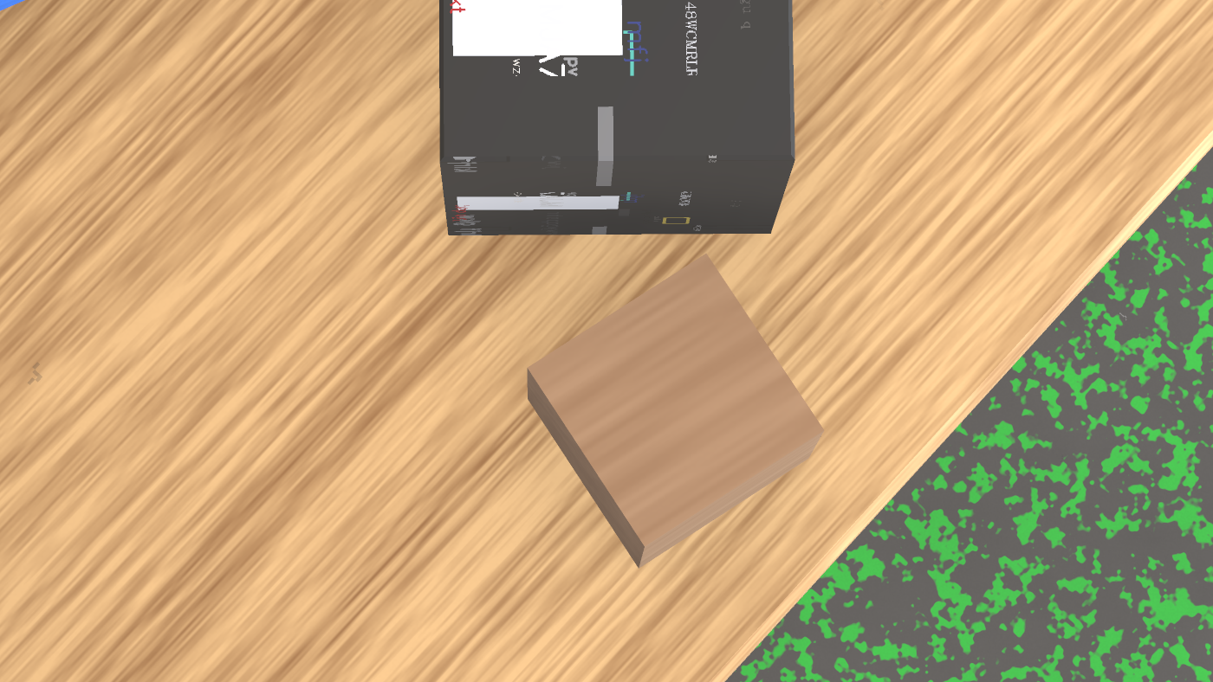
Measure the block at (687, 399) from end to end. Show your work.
True size ≈ 4.7 cm
Opposite edges: (576, 472), (769, 347)
Size in the image = √((769 − 576)² + (472 − 347)²) = 230 px
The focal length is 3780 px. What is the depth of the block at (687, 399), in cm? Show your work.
Depth = focal length × true size / size in the image = 3780 × 4.7 / 230 = 77.2 cm
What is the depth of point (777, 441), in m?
0.722
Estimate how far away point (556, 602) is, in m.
0.758
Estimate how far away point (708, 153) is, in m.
0.698
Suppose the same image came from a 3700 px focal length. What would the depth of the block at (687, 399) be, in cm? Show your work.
Depth = focal length × true size / size in the image = 3700 × 4.7 / 230 = 75.6 cm
